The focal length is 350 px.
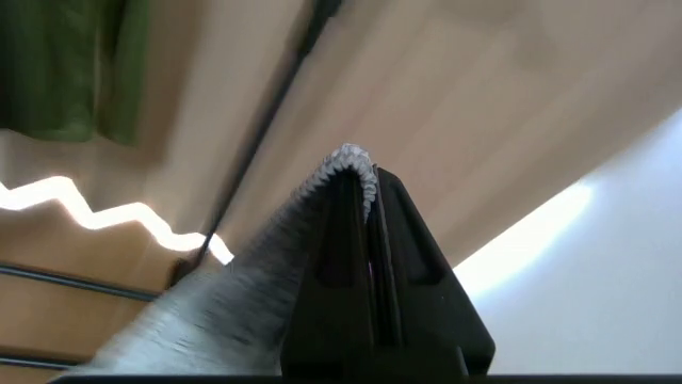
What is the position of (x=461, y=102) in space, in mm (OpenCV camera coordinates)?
(237, -177, 667)

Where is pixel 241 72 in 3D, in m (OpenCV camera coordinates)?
(-0.165, -0.206, 0.580)

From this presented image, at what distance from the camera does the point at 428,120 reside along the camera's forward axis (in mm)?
690

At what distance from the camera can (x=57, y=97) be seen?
22.17 inches

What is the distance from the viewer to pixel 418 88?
2.078 feet

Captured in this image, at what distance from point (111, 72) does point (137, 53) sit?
6.2 cm

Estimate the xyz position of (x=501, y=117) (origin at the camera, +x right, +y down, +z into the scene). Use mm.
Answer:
(331, -157, 704)

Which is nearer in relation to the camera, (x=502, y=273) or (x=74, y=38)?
(x=74, y=38)

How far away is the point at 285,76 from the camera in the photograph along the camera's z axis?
0.59 meters

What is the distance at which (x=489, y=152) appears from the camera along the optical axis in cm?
77.0

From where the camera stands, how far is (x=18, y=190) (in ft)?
2.36

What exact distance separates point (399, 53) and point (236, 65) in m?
0.27

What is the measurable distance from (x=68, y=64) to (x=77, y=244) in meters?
0.39

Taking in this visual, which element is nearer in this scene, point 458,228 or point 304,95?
point 304,95

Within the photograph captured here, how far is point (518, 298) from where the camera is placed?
91.1 centimetres

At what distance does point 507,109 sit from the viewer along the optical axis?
689 millimetres

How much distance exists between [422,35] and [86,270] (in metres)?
0.79

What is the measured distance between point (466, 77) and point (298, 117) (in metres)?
0.32

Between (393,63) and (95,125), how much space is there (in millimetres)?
545

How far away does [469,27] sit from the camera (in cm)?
55.9

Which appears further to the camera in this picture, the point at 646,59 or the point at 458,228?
the point at 458,228
